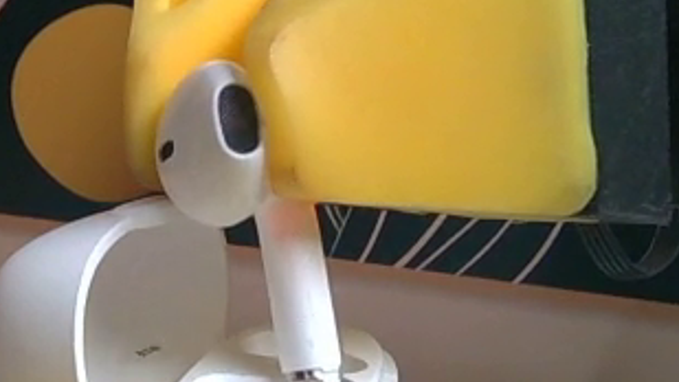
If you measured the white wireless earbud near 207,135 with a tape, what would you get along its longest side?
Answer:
approximately 1.5 centimetres
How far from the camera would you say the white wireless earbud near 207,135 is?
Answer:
approximately 7.7 centimetres
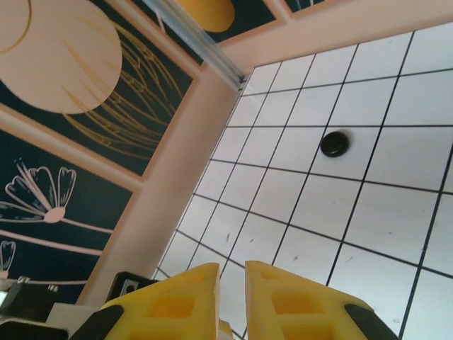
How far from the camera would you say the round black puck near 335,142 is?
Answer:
approximately 48.0 centimetres
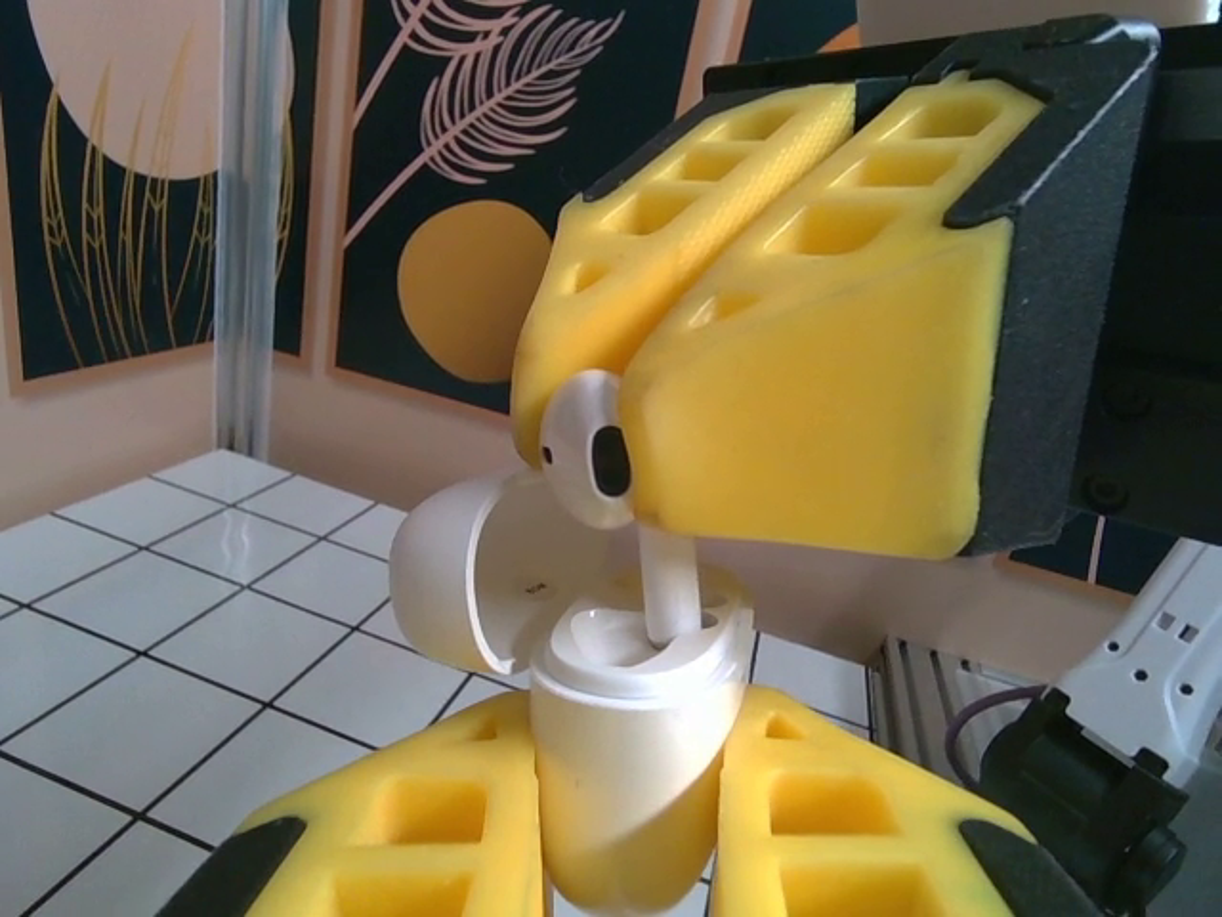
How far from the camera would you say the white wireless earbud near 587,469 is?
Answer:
approximately 7.0 centimetres
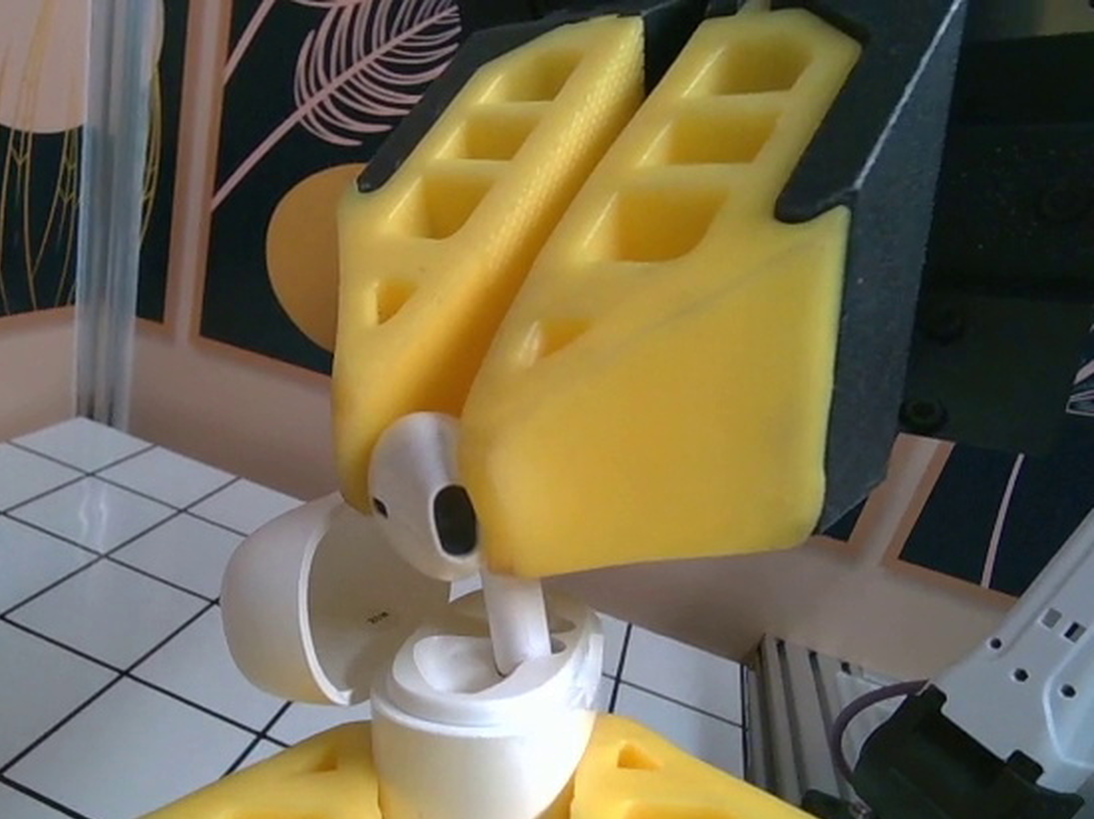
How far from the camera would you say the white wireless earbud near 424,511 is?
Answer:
approximately 6.7 centimetres
